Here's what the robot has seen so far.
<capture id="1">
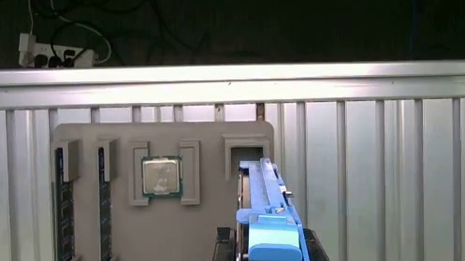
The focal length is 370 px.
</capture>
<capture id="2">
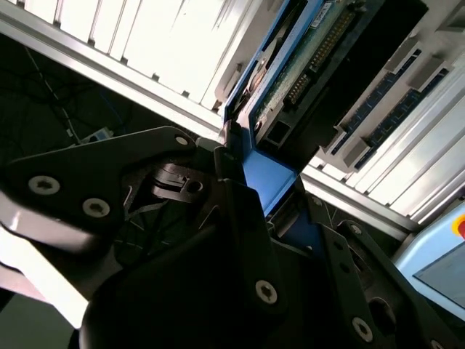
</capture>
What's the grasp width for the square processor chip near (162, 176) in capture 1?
3.6 centimetres or so.
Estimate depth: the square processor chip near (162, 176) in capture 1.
33.7 centimetres, roughly.
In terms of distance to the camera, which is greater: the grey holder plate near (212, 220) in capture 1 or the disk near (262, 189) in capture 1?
The grey holder plate is further away.
